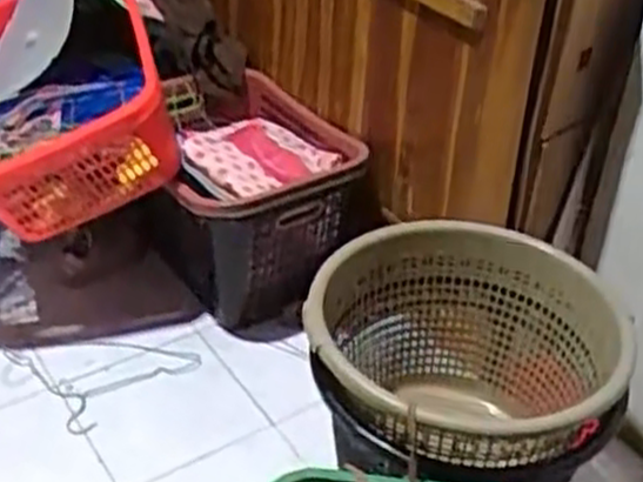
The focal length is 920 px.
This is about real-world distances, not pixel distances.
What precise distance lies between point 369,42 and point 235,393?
924 mm

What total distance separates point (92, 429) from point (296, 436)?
400mm

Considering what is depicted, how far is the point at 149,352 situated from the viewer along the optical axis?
200.8 cm

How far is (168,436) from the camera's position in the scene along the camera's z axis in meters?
1.808

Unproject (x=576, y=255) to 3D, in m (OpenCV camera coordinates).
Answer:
(0.460, 0.027, 1.645)

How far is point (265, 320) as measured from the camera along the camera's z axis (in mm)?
2212

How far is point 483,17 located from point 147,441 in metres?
1.070

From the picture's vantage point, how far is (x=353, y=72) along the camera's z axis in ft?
7.844

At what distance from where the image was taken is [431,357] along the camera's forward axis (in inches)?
70.63

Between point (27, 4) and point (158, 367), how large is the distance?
1026mm

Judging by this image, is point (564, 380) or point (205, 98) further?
point (205, 98)

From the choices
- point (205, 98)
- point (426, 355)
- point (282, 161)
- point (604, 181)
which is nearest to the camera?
point (604, 181)

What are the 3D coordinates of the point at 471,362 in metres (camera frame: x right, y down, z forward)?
(0.292, 0.236, 1.780)

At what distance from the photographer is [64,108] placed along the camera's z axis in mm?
2088

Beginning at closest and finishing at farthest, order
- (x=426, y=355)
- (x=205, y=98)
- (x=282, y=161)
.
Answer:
(x=426, y=355) → (x=282, y=161) → (x=205, y=98)

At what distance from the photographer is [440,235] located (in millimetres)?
1673

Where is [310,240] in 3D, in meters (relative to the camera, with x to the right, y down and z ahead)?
(-0.024, -0.001, 2.157)

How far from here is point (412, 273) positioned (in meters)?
1.727

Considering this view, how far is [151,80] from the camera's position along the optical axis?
207.0cm

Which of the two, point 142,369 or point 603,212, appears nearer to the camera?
point 603,212

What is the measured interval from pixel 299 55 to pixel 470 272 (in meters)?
1.132

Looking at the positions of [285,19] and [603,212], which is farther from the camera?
[285,19]

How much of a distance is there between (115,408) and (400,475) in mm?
779
